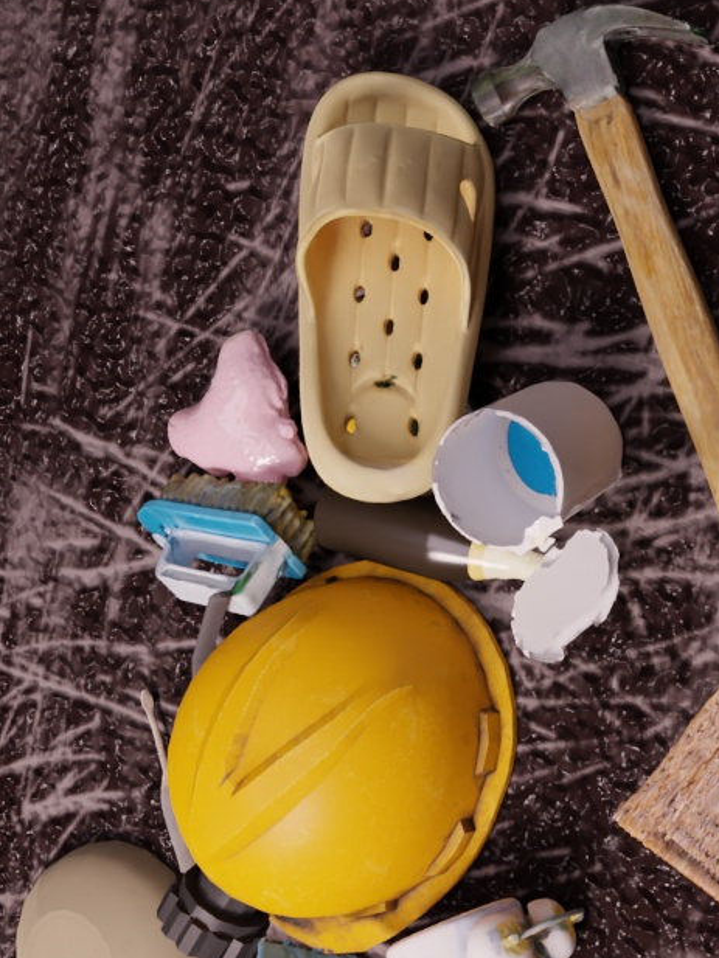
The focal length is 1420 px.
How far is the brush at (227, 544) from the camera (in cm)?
87.6
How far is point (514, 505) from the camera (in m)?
0.702
